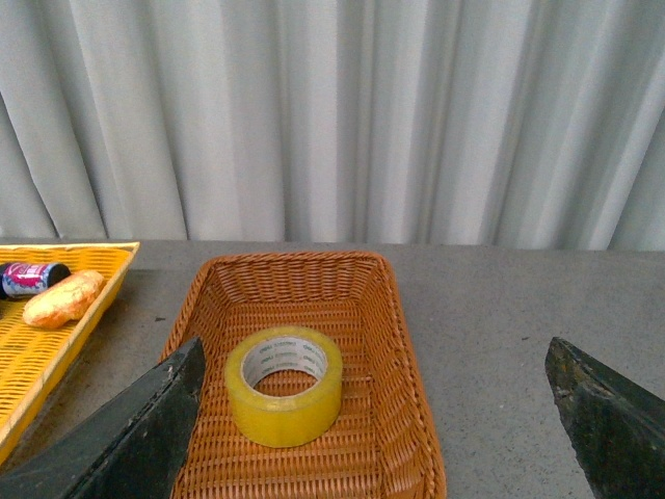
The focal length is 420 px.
I need to move sideways to line up with the basket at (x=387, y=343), and the move is 1.9 inches to the right.
The separation between the fingertips and the tape measures 10.6 inches.
The approach-axis offset between the TCP and the basket is 9.9 inches.
